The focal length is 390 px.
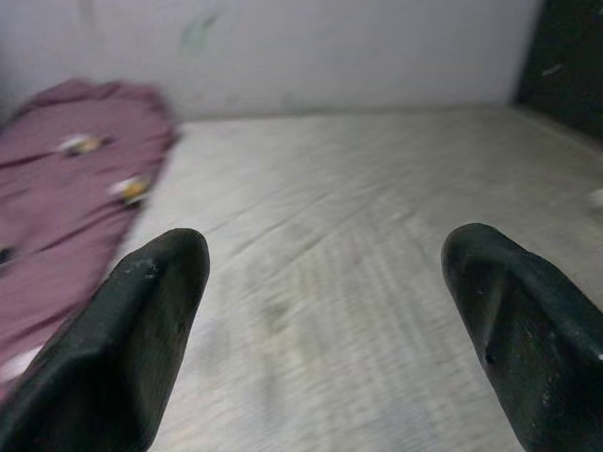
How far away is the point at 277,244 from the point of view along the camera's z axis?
732 mm

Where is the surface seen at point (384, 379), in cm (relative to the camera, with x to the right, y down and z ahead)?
(10.2, 19.8, 49.2)

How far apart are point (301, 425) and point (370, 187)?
58.6cm

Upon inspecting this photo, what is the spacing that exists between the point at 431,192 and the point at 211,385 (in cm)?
64.1

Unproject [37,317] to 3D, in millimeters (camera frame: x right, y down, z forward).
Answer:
(-385, 134, 550)

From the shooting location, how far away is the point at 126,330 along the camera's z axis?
0.201ft

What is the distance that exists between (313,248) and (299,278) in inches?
3.36

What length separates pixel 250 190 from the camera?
2.975 ft

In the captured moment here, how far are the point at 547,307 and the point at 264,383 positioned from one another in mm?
476

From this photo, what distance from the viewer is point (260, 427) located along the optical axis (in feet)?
1.454

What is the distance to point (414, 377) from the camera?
49.2cm

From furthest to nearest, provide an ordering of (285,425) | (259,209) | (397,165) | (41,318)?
(397,165), (259,209), (41,318), (285,425)

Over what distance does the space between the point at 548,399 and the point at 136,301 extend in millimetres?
72

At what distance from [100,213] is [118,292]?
82.1 centimetres

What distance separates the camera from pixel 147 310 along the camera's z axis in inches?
2.64

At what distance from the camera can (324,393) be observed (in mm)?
477

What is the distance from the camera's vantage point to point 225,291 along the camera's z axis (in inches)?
24.84

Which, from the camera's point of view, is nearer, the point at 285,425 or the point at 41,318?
the point at 285,425

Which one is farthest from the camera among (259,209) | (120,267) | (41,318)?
(259,209)

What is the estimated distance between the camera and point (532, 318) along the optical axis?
6.7 centimetres

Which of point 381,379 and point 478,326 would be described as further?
point 381,379

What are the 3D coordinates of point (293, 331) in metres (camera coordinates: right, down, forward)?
(-0.017, 0.156, 0.558)

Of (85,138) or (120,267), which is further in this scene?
(85,138)
